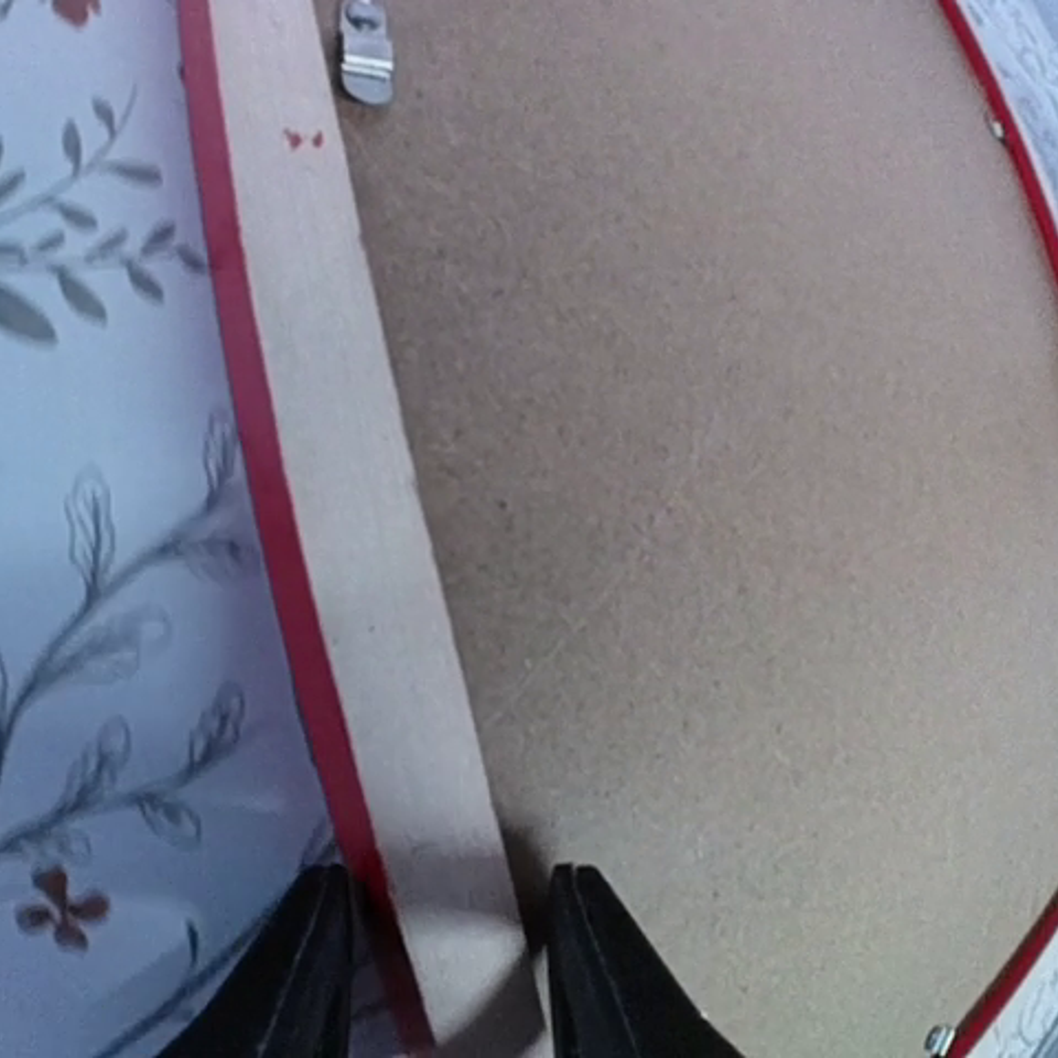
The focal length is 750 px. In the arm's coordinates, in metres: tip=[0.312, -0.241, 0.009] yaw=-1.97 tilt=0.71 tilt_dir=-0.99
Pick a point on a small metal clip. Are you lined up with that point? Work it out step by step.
Small metal clip: pixel (369, 54)
Going straight down, the gripper lands at: (450, 898)
Error right in the image ≈ -0.013 m
Error up in the image ≈ 0.133 m
Image right, in the arm's axes = (cos(yaw), sin(yaw)) = (cos(-1.97), sin(-1.97)) = (-0.389, -0.921)
Image up, in the arm's axes = (-sin(yaw), cos(yaw)) = (0.921, -0.389)
Move = error right × image right + error up × image up = -0.013 × (-0.389, -0.921) + 0.133 × (0.921, -0.389) = (0.128, -0.040) m
Target = tip + move = (0.312, -0.241) + (0.128, -0.040) = (0.440, -0.281) m
Distance to move = √(0.128² + (-0.040)²) = 0.134 m
Lined up (within 0.02 m)? 0.134 ≥ 0.02, so no
